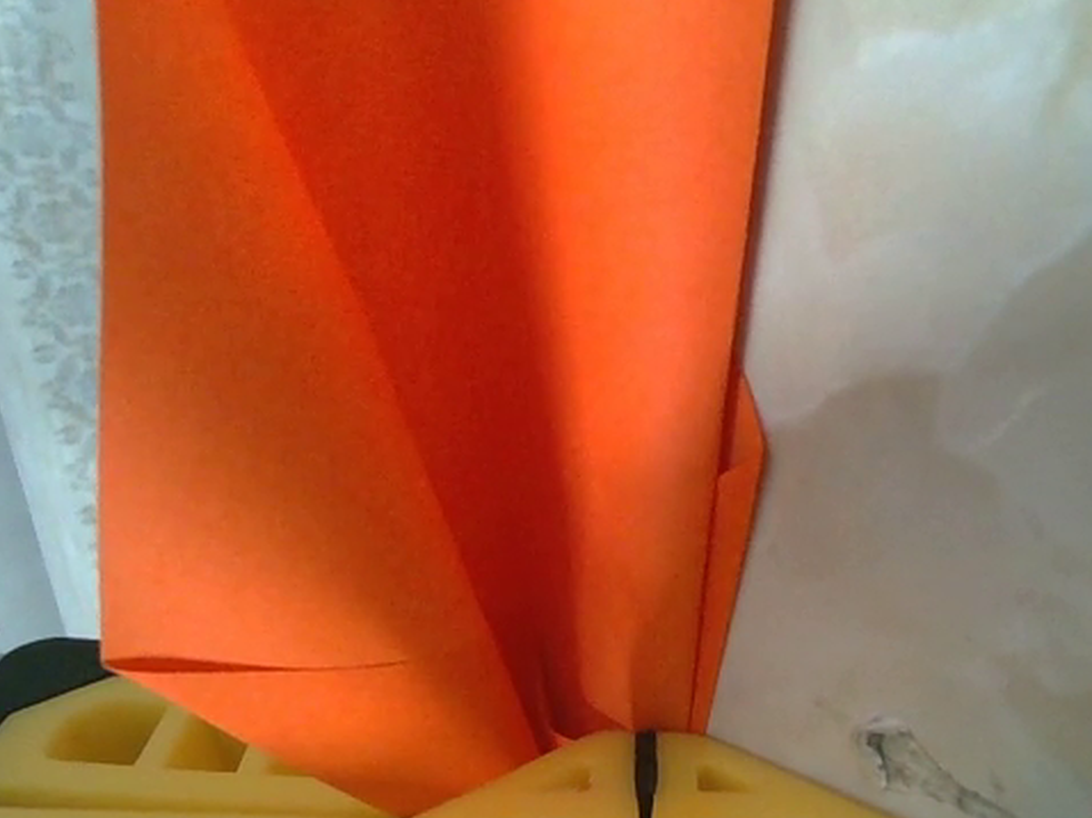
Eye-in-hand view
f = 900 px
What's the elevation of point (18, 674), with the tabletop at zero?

~4.9 cm.

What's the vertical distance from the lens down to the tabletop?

~5.3 cm.

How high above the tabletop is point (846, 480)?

~0.0 cm.

